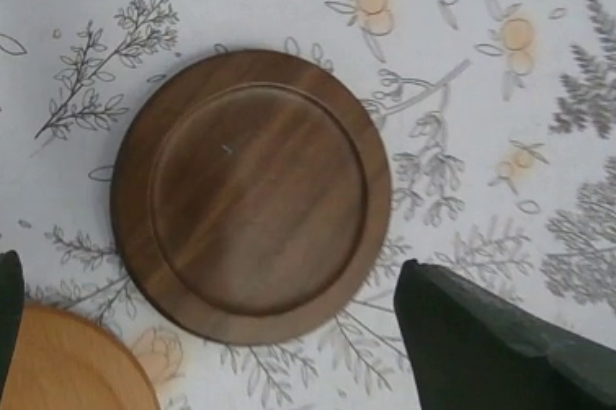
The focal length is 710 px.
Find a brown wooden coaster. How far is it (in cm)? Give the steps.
Position in the image: (250, 172)
Opposite edges: (250, 51), (250, 343)
Size in the image = 343 - 51 = 292 px
Real size ~ 8.9 cm
Depth = focal length * real size / size in the image = 710 * 8.9 / 292 = 21.6 cm
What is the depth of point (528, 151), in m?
0.249
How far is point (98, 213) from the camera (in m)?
0.206
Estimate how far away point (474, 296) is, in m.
0.118
